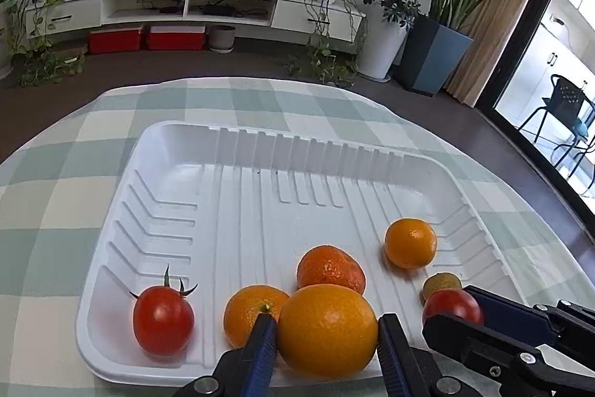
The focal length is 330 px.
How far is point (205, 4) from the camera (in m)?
1.461
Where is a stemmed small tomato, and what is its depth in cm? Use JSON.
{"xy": [163, 328], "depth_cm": 13.6}
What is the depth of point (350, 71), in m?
1.872
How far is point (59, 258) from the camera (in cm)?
15.8
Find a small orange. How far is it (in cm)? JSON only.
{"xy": [410, 244], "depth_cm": 22.1}
